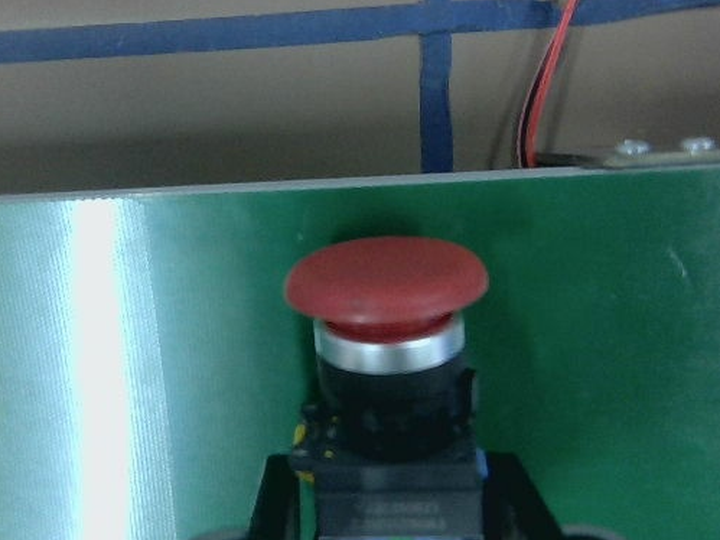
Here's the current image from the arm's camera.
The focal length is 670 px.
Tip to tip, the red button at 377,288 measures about 1.6 inches.
